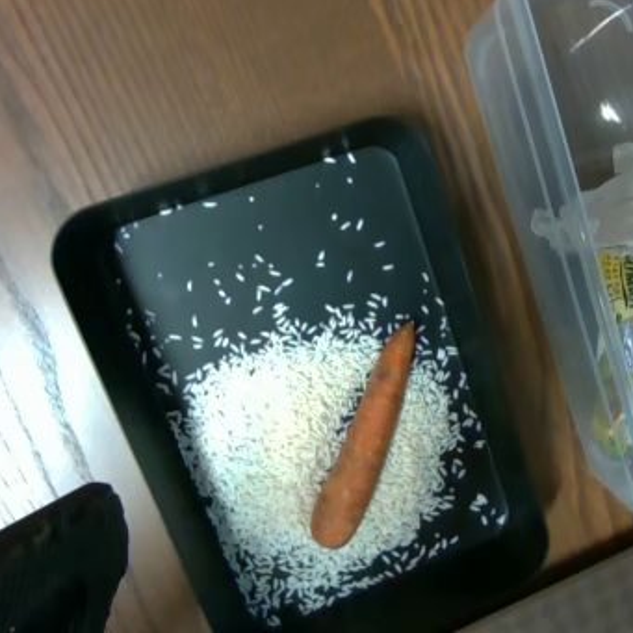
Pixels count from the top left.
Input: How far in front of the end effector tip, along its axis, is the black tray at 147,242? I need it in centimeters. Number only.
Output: 22.7
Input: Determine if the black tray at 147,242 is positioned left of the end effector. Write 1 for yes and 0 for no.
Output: 1
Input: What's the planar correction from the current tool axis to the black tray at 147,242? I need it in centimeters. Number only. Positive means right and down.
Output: (-13.6, 4.0)
